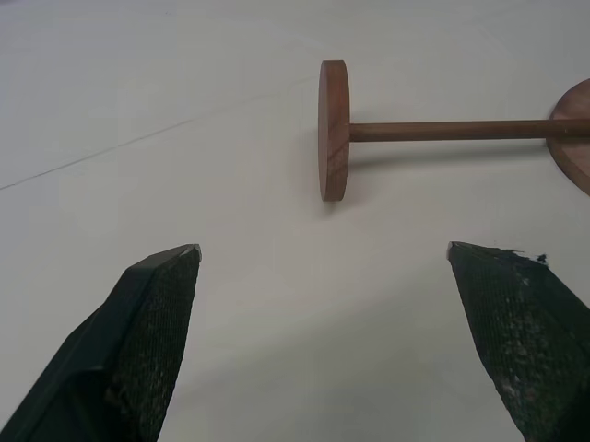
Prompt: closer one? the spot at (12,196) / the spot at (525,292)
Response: the spot at (525,292)

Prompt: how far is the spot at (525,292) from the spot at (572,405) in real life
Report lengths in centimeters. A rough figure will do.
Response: about 2 cm

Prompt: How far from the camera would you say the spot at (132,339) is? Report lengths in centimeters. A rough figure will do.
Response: about 6 cm

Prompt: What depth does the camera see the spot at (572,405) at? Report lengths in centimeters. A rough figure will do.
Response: about 6 cm

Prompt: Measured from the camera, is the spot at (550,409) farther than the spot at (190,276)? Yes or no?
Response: no

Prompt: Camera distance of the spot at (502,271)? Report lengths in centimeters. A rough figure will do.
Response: about 8 cm

